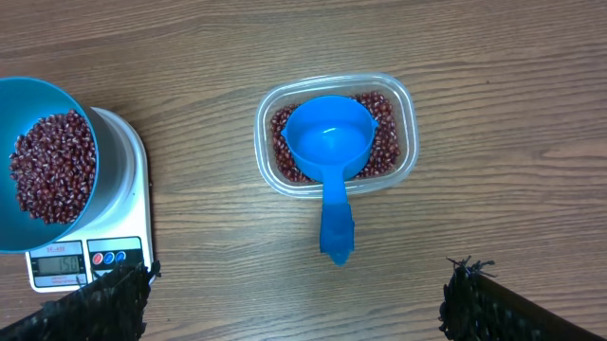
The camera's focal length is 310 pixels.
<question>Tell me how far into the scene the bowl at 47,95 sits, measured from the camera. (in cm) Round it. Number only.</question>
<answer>32</answer>
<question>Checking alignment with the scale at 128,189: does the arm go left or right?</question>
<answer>left</answer>
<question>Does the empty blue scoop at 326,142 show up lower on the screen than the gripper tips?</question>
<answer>No</answer>
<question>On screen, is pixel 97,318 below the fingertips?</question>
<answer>Yes</answer>
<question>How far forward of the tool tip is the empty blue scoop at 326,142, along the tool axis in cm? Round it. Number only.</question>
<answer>24</answer>
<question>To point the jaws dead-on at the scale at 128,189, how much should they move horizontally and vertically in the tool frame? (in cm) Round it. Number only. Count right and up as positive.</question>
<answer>[-20, -10]</answer>
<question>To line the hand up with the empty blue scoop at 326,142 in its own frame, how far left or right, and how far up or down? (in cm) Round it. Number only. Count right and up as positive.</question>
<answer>[3, -4]</answer>
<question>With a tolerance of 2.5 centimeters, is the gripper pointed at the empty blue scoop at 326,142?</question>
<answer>No</answer>
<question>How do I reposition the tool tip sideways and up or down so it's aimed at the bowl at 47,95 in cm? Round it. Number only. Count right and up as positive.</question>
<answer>[-27, 1]</answer>
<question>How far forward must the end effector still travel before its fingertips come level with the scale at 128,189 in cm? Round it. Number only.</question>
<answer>24</answer>
